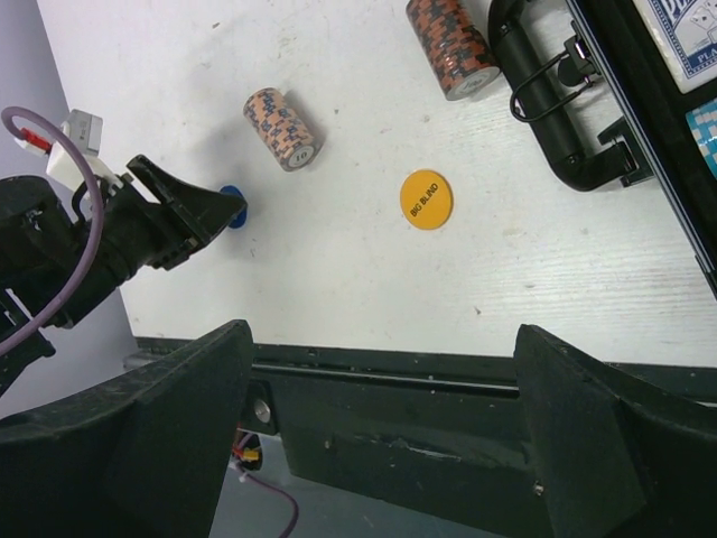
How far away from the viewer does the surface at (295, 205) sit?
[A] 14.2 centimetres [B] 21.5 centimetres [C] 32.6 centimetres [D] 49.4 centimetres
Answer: [D] 49.4 centimetres
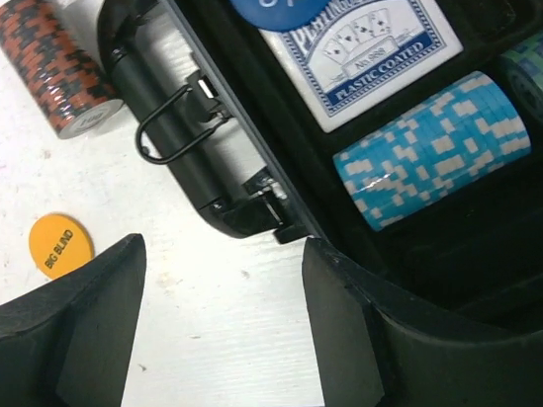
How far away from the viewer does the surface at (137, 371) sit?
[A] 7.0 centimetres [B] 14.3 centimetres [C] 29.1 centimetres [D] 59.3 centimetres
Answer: [C] 29.1 centimetres
